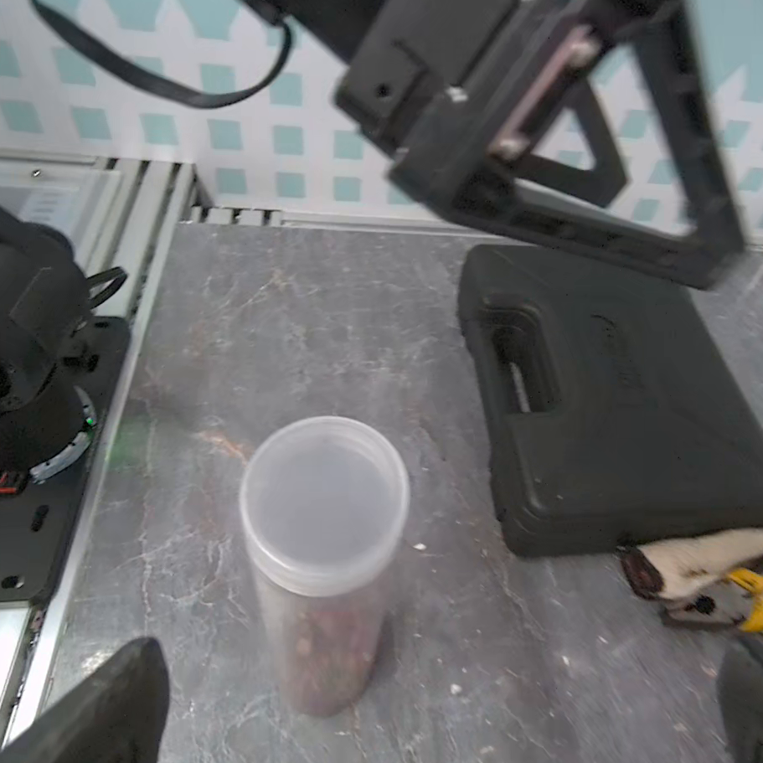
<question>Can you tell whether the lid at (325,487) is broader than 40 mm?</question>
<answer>Yep</answer>
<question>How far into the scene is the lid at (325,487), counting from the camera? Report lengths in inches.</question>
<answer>7.4 in</answer>
